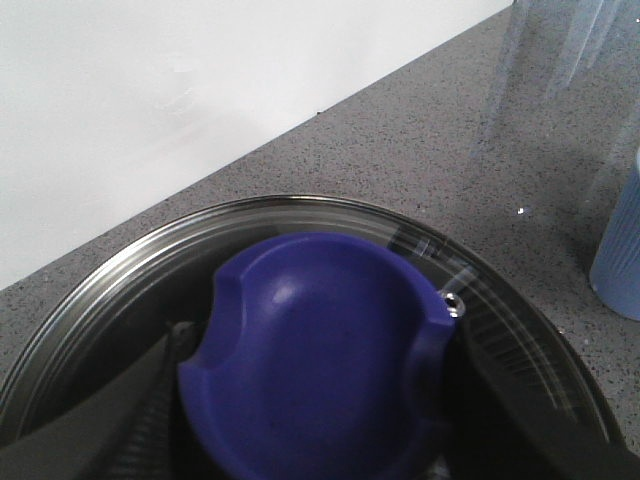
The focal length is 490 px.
<question>Which is at less depth: the point at column 388, row 142 or the point at column 505, row 37?
1) the point at column 388, row 142
2) the point at column 505, row 37</question>
<answer>1)</answer>
<question>Which is at less depth: the point at column 258, row 223 or the point at column 162, row 459?
1) the point at column 162, row 459
2) the point at column 258, row 223</question>
<answer>1)</answer>
<question>Which is at less depth: the point at column 207, row 123 or the point at column 89, row 34?
1) the point at column 89, row 34
2) the point at column 207, row 123</question>
<answer>1)</answer>
<question>Could you work out the distance between the point at column 207, row 123 and the point at column 388, row 142?
1) 166 mm
2) 93 mm</question>
<answer>1)</answer>
